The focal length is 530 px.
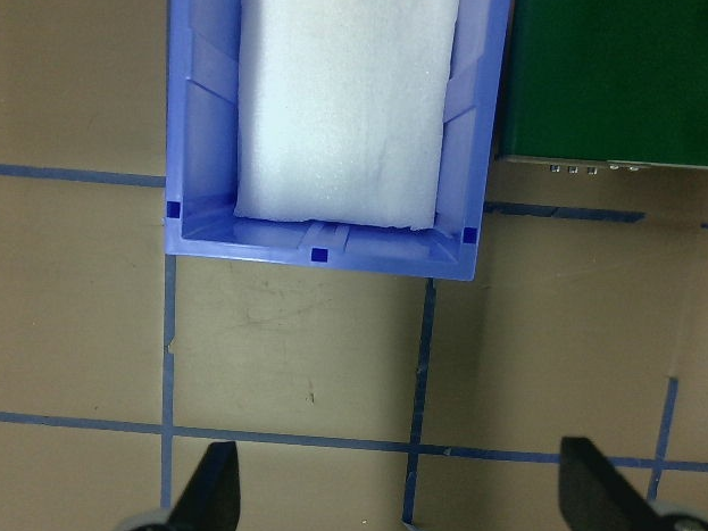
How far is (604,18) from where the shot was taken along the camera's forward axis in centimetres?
37.5

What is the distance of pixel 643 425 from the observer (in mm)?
507

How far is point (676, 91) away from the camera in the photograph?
38.3 centimetres

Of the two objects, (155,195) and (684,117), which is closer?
(684,117)

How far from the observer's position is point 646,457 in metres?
0.512

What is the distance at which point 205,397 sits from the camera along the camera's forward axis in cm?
50.2

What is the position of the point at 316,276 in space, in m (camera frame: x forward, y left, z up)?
(0.481, 0.034, -0.010)

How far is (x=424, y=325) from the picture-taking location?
489 millimetres

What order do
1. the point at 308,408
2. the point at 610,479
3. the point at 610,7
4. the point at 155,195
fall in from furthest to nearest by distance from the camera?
the point at 308,408
the point at 155,195
the point at 610,7
the point at 610,479

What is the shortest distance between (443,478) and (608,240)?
273 millimetres

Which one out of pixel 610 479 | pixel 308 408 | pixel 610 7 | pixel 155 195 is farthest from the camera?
pixel 308 408

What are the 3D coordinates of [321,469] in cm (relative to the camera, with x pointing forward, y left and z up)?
(51.4, 3.2, -19.8)

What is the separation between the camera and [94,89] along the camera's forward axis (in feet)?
1.484

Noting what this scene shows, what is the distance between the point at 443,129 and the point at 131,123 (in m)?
0.268

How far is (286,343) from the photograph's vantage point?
49.2cm

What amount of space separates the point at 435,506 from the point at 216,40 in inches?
18.10

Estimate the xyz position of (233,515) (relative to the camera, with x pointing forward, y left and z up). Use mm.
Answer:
(142, 32, -67)

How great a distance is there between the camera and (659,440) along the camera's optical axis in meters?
0.509

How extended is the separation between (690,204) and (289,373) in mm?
395

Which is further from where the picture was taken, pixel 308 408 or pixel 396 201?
pixel 308 408

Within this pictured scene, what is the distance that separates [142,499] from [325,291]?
0.917ft

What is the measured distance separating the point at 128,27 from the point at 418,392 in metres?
0.412
